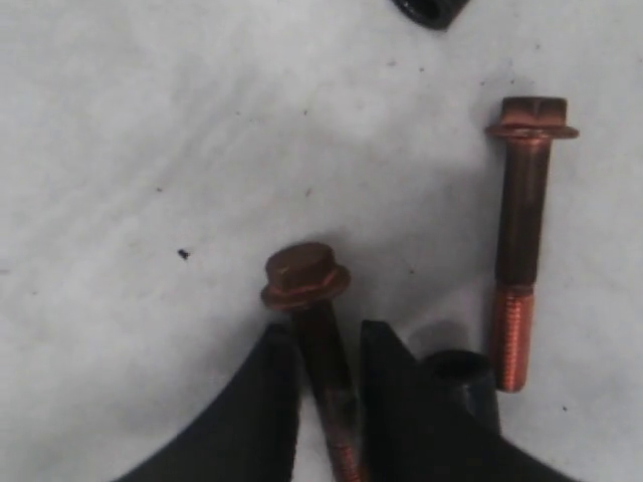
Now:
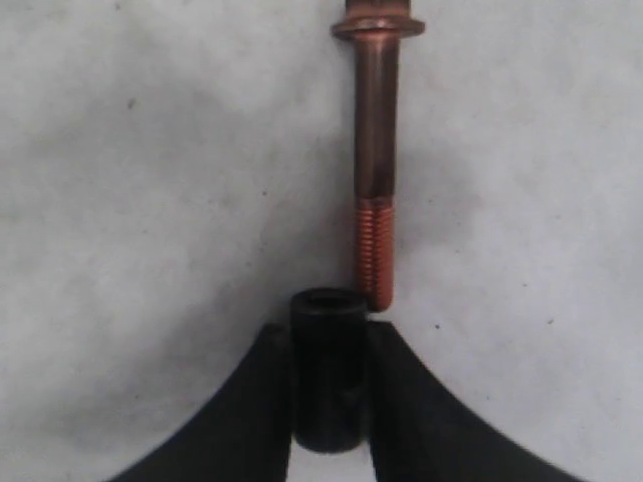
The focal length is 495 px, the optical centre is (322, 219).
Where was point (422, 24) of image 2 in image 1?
[576, 133]
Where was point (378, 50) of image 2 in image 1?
[530, 153]
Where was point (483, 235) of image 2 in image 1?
[616, 321]
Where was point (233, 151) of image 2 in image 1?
[388, 234]
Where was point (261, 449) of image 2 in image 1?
on the gripper
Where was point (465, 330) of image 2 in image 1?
[592, 414]
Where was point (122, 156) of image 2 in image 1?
[298, 237]
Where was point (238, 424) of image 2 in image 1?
on the gripper
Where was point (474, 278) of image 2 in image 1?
[604, 363]
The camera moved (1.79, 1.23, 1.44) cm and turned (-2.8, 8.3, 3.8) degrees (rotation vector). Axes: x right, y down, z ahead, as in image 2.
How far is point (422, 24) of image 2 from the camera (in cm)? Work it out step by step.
Match in image 1: (576, 133)
Lens distortion: small
Corrected for the turn = (576, 133) rotated by (2.8, -8.3, -3.8) degrees = (487, 100)
Parallax in y = 100 - 24 = 76 px
Pixels from centre = 100 - 219 = -119 px
Depth = (focal length * move down - pixels from centre * move ahead) / parallax = (495 * 1.23 - (-119) * 1.44) / 76 = (608.85 - (-171.36)) / 76 = 780.21 / 76 = 10.3 cm
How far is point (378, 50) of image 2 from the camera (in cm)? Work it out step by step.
Match in image 1: (530, 153)
Lens distortion: small
Corrected for the turn = (530, 153) rotated by (2.8, -8.3, -3.8) degrees = (446, 121)
Parallax in y = 121 - 50 = 71 px
Pixels from centre = 121 - 219 = -98 px
Depth = (focal length * move down - pixels from centre * move ahead) / parallax = (495 * 1.23 - (-98) * 1.44) / 71 = (608.85 - (-141.12)) / 71 = 749.97 / 71 = 10.6 cm
